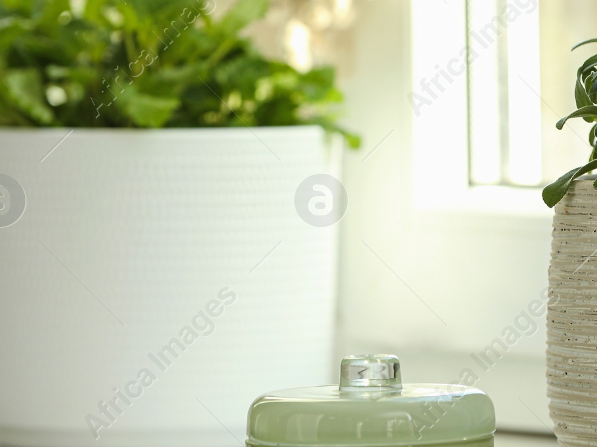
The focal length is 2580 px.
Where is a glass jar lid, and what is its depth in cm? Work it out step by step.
Position in the image: (369, 411)
Opposite edges: (248, 414), (491, 408)
Size in the image = √((491 − 248)² + (414 − 408)²) = 243 px
Physical size ≈ 10.8 cm
Depth = focal length × physical size / size in the image = 2580 × 10.8 / 243 = 114.7 cm
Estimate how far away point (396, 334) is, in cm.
158.5
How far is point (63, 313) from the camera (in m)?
1.43
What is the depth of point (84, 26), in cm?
151.5
